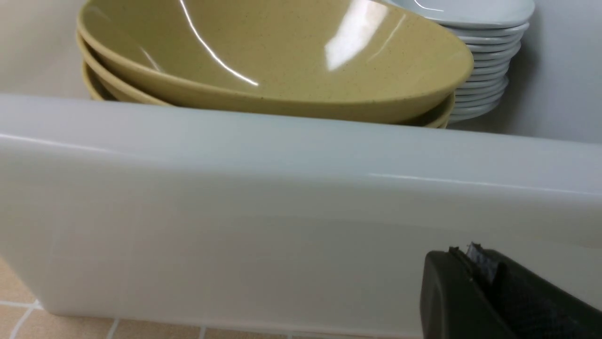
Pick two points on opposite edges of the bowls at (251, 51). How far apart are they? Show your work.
Physical size: about 19.8 cm
Endpoints: (76, 37), (472, 69)
Size in pixels = sqrt((472 - 76)^2 + (69 - 37)^2) = 397 px
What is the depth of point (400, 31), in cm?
30.9
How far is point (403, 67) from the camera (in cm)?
29.8
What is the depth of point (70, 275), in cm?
19.3
